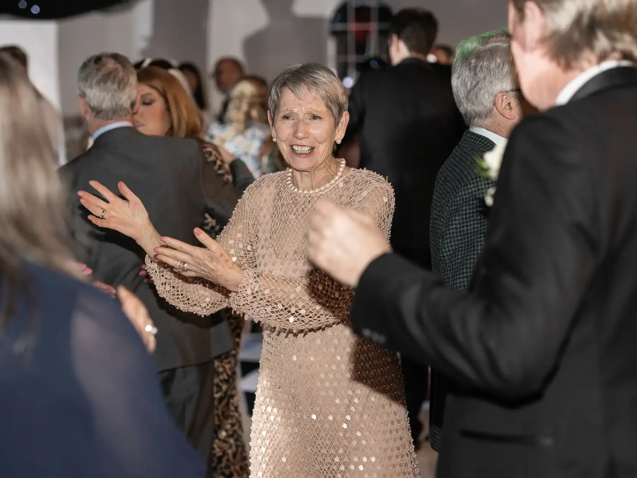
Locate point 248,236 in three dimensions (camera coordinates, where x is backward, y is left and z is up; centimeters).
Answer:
(-250, 21, 1)

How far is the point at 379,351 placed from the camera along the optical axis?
2.39 meters

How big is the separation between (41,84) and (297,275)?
24.4ft

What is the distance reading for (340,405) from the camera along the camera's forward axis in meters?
2.34

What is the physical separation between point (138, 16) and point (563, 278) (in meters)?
8.83

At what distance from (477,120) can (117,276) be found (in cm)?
145

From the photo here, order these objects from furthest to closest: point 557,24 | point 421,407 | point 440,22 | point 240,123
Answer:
point 440,22
point 240,123
point 421,407
point 557,24

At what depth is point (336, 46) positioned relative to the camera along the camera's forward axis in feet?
29.8

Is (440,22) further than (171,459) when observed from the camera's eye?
Yes

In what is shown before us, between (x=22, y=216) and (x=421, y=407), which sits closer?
(x=22, y=216)

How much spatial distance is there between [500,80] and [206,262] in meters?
0.93

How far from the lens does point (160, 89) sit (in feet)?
11.5

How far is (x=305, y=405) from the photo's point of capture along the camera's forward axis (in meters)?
2.37

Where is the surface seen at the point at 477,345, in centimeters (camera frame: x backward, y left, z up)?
(-116, -22, -15)

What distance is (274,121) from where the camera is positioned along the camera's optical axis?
253 cm

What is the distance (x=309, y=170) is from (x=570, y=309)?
1372 mm

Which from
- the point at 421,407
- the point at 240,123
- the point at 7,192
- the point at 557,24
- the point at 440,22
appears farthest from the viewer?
the point at 440,22

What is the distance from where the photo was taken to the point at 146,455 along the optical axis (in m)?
1.11

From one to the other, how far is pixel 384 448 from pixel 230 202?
4.02 feet

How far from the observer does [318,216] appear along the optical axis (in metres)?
1.31

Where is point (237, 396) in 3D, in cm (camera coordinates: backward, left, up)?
(-358, 35, -67)

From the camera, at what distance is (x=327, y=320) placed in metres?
2.25
